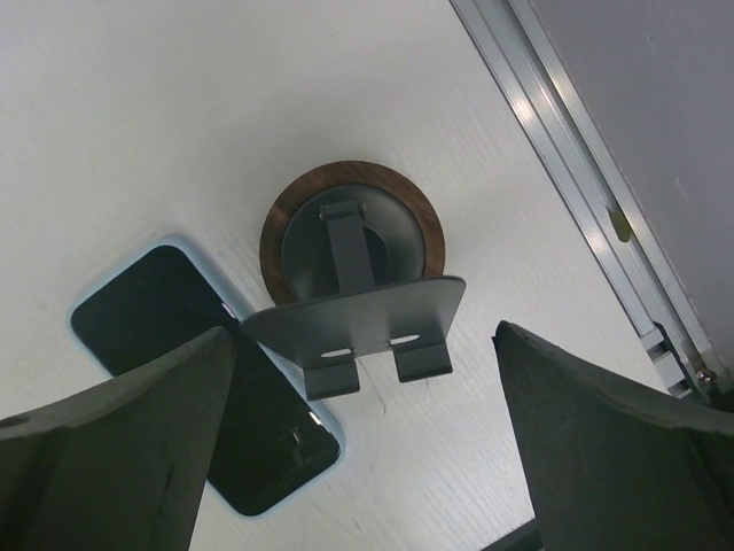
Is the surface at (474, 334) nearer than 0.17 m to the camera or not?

No.

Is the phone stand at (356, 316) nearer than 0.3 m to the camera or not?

Yes.

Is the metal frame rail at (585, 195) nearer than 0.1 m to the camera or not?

No.

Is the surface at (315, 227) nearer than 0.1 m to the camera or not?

No.

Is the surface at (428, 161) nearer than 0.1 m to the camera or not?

No.

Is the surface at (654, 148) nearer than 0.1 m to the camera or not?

No.

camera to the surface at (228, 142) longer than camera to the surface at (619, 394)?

Yes.

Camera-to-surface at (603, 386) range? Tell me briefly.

About 0.090 m from the camera.

